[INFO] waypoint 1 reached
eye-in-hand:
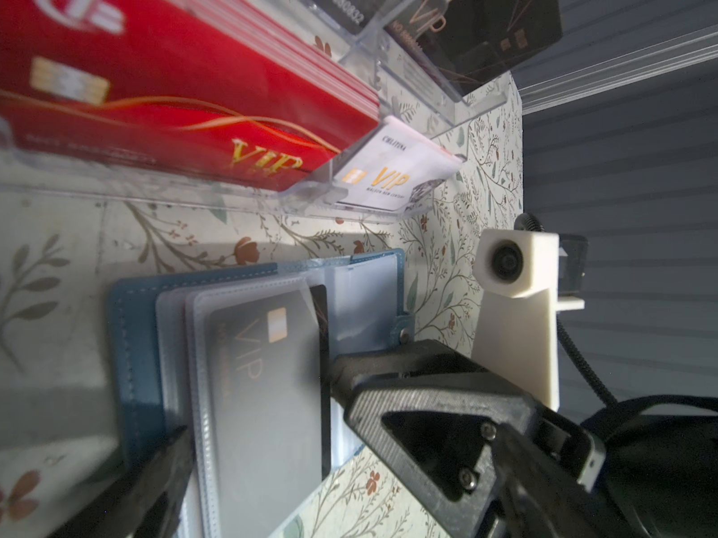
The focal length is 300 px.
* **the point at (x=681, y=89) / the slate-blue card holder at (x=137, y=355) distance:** 84.9cm.
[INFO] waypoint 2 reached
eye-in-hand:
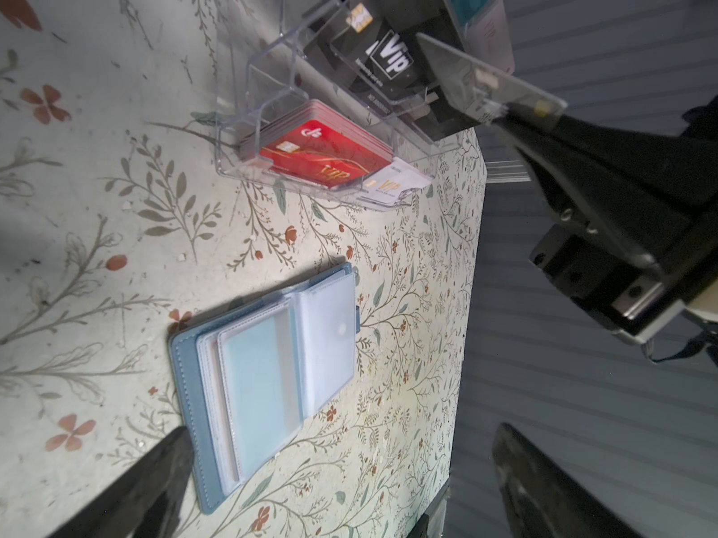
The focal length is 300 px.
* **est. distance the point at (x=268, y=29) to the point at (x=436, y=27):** 9.7cm.
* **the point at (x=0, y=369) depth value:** 9.4cm.
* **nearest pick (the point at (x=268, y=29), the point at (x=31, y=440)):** The point at (x=31, y=440).
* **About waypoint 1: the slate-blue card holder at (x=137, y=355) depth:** 8.3cm.
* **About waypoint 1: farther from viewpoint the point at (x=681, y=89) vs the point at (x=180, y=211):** The point at (x=681, y=89).
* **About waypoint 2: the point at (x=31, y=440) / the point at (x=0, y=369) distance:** 2.8cm.
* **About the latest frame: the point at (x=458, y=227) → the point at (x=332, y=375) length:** 44.4cm.
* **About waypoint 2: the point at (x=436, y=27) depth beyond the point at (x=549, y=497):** 7.7cm.
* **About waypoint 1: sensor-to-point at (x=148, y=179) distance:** 9.1cm.
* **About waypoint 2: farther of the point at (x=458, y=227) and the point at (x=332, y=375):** The point at (x=458, y=227).
